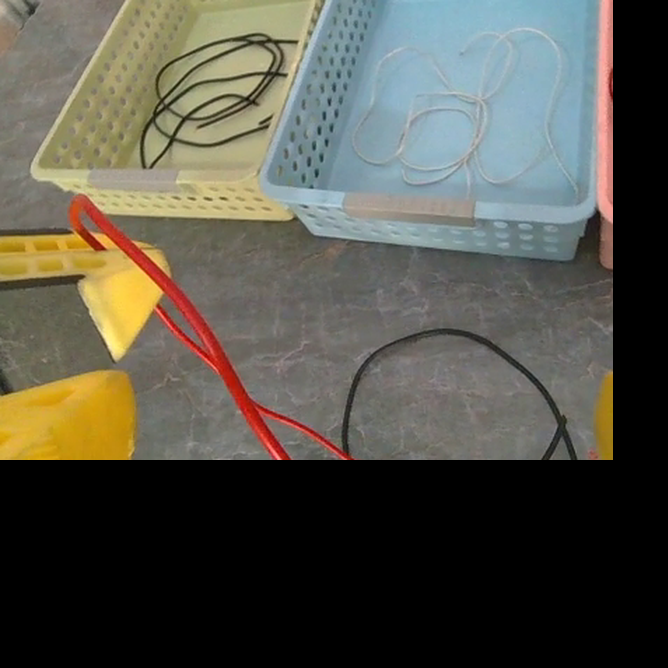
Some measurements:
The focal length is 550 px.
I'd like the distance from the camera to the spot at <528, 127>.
0.402 metres.
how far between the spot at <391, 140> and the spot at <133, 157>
0.254 metres.
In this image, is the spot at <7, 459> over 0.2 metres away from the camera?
No.
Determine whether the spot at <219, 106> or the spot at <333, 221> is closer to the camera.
The spot at <333, 221>.
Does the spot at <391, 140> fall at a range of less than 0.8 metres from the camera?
Yes.
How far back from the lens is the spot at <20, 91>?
0.679 metres.
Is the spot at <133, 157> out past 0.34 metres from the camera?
Yes.
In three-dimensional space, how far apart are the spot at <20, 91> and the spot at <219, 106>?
0.298 metres.
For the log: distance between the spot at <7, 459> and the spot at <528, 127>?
0.405 metres.
